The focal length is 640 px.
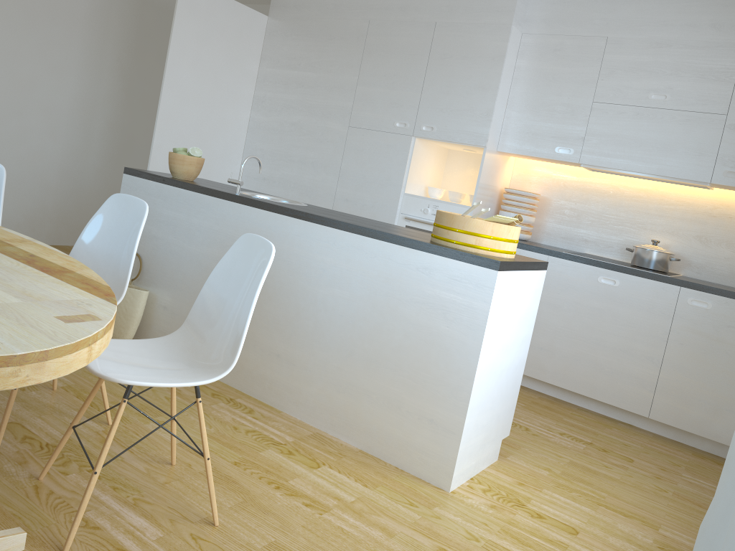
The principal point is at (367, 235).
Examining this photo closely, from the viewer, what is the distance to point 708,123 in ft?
12.7

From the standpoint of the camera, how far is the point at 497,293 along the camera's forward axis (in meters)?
2.50

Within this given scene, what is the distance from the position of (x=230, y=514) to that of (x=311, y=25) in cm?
422

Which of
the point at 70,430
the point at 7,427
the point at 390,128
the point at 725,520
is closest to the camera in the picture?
the point at 725,520

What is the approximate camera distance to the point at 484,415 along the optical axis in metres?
2.68

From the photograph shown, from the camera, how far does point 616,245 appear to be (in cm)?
450

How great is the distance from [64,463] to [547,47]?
3833 millimetres

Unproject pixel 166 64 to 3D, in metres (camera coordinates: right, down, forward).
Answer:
(-1.54, -1.31, 4.87)

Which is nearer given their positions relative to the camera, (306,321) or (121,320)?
(306,321)

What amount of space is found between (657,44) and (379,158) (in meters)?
2.06

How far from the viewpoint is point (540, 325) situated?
165 inches

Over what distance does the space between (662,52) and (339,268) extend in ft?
8.69

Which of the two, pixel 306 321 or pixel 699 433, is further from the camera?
pixel 699 433

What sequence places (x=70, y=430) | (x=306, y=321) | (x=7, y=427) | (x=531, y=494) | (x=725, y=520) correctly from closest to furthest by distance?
(x=725, y=520)
(x=70, y=430)
(x=7, y=427)
(x=531, y=494)
(x=306, y=321)

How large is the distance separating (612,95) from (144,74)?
4.40 meters

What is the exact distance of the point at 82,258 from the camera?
2.65 meters

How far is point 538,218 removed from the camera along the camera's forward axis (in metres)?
4.81

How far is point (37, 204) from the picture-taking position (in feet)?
18.6

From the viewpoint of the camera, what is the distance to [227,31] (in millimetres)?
5278

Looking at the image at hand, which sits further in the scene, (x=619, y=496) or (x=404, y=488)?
(x=619, y=496)

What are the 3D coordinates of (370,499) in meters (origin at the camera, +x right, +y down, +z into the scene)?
(0.01, 0.98, 2.35)

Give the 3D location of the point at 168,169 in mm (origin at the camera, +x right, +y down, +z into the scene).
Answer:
(-1594, -527, 5085)

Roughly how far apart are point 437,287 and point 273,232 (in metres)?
0.93
